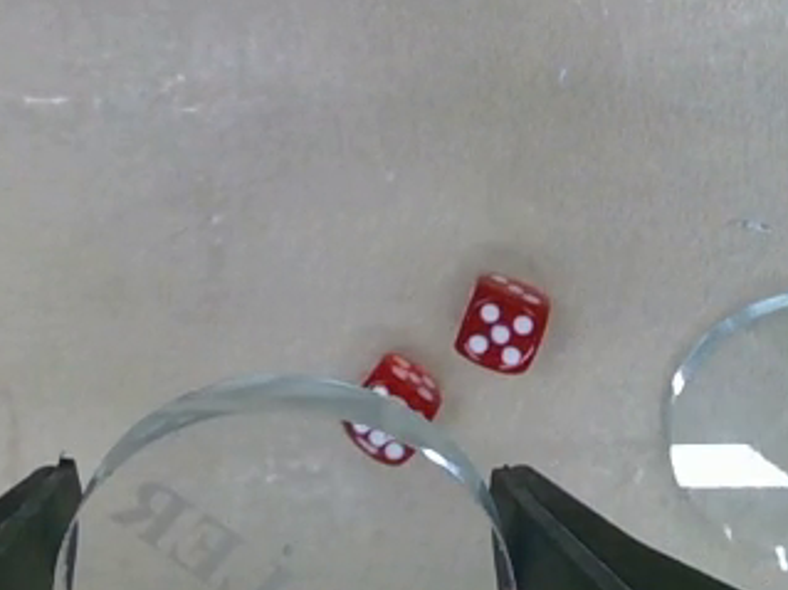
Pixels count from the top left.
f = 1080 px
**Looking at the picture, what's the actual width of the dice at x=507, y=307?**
1.7 cm

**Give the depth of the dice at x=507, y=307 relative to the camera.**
Roughly 23.6 cm from the viewpoint.

